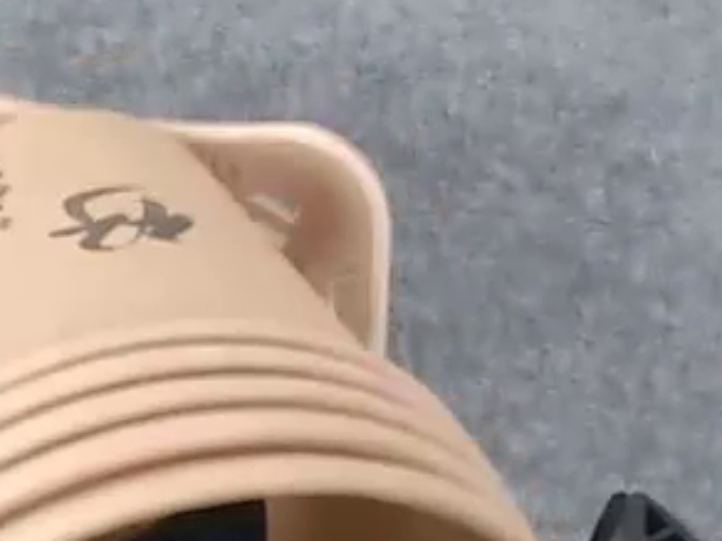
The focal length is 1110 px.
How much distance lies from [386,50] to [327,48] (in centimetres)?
1.9

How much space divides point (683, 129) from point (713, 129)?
10mm

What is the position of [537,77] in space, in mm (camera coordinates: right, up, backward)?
(58, 63, -368)

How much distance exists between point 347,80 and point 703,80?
4.75 inches

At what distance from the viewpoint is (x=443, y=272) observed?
34.5 centimetres

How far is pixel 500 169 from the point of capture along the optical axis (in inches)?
14.07

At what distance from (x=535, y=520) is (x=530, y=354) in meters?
0.051

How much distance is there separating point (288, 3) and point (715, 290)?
0.165 meters

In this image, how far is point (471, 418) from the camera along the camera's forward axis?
33.5cm

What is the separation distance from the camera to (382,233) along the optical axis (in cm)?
17.6

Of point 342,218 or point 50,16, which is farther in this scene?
point 50,16

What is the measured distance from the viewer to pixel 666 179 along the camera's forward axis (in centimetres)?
36.7

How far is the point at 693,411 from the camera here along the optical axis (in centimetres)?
34.8

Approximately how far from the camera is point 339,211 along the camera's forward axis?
0.605ft

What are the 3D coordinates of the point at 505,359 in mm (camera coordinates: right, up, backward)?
(45, -27, -342)

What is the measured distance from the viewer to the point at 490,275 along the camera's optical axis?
0.348 meters

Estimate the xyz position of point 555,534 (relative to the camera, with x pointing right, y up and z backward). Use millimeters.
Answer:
(58, -80, -331)

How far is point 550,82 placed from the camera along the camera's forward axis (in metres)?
0.368

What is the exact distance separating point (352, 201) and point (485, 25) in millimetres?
205

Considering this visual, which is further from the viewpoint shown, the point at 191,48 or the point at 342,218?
the point at 191,48
